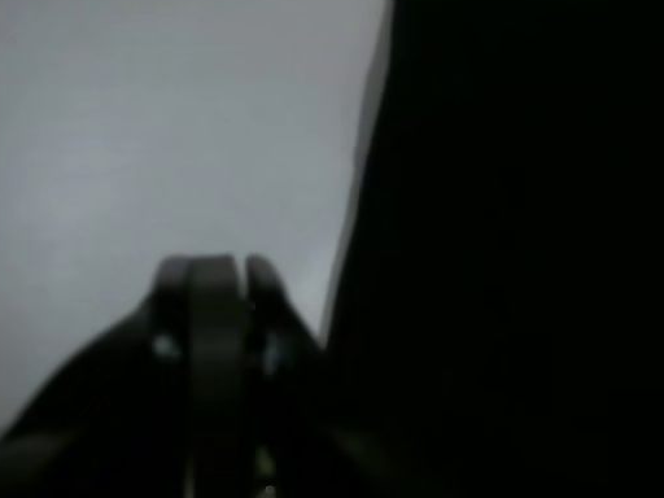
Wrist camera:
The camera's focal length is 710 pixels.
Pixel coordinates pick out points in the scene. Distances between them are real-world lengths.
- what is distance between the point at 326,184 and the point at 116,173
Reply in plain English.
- Taking depth into account, the point at 326,184 and the point at 116,173 are 0.066 m apart.
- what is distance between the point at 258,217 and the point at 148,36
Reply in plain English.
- Taking depth into account, the point at 258,217 and the point at 148,36 are 0.072 m apart.
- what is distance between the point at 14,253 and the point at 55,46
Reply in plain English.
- Taking depth into account, the point at 14,253 and the point at 55,46 are 0.071 m apart.
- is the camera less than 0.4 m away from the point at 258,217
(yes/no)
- Yes.
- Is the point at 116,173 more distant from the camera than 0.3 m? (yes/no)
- No.
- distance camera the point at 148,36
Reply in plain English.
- From the lens, the point at 148,36 is about 0.232 m away.
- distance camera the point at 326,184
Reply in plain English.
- In this image, the depth of the point at 326,184 is roughly 0.229 m.
